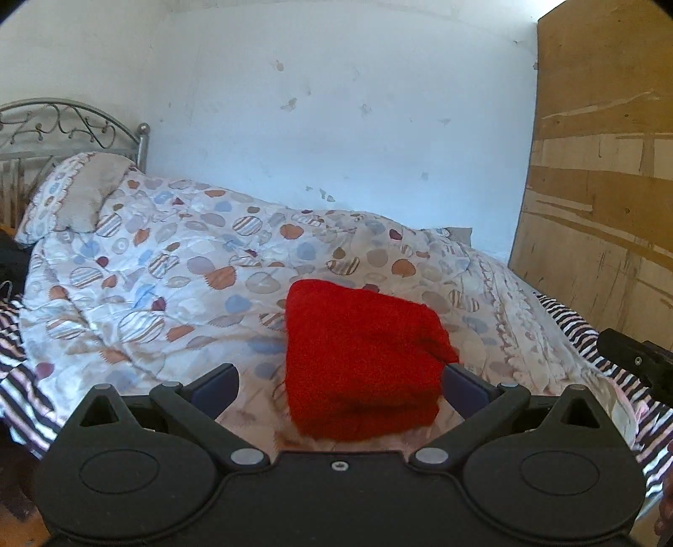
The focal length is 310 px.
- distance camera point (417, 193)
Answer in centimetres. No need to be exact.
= 163
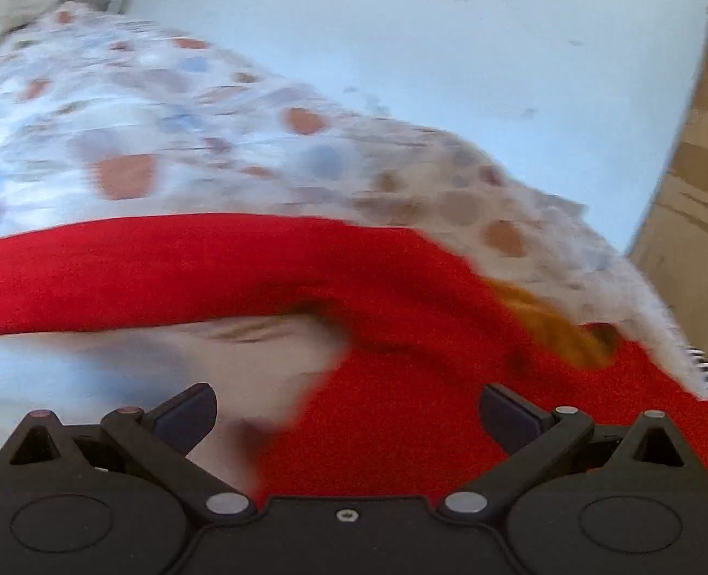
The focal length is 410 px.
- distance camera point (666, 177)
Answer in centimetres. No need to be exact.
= 119
